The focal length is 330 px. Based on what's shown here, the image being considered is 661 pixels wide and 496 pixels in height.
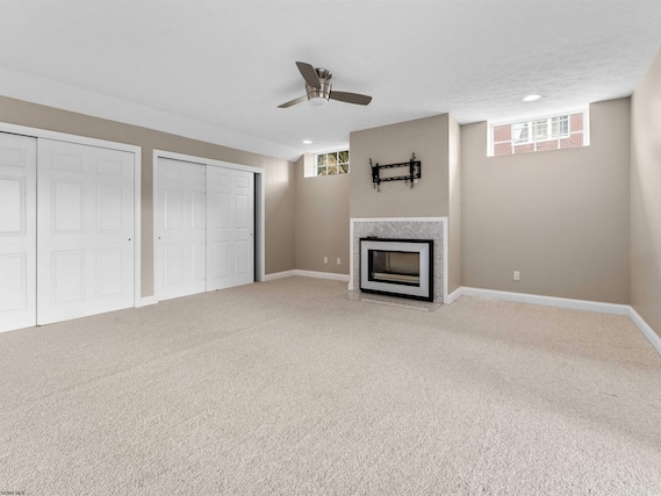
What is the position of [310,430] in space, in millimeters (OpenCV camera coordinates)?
(-97, 935, 1703)

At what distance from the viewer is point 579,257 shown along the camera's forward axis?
3953 mm

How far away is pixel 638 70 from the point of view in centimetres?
293

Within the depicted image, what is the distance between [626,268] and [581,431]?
3095 millimetres

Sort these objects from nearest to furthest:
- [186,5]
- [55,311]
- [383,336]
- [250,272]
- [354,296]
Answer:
[186,5]
[383,336]
[55,311]
[354,296]
[250,272]

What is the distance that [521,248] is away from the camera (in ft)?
14.3

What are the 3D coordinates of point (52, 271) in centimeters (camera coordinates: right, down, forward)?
(-300, 25, 374)

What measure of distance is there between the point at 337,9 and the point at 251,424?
2.61 metres

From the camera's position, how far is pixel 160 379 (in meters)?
2.32

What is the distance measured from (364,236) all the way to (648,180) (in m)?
3.27

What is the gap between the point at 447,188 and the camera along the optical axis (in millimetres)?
4299

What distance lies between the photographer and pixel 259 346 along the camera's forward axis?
9.51 feet

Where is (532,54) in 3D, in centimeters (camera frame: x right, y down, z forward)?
(172, -164, 272)

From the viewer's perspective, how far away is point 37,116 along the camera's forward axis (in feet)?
11.7

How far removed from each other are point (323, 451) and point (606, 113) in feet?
15.3

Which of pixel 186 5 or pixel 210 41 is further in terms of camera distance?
pixel 210 41

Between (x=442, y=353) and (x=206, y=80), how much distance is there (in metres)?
3.41

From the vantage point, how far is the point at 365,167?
5.01 metres

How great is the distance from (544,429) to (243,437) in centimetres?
153

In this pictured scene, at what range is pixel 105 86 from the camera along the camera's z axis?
3.56 meters

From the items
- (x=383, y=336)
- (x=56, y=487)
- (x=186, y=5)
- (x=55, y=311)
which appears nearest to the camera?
(x=56, y=487)

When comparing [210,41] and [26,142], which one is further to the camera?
[26,142]

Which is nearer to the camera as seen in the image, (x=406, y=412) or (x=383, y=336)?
(x=406, y=412)
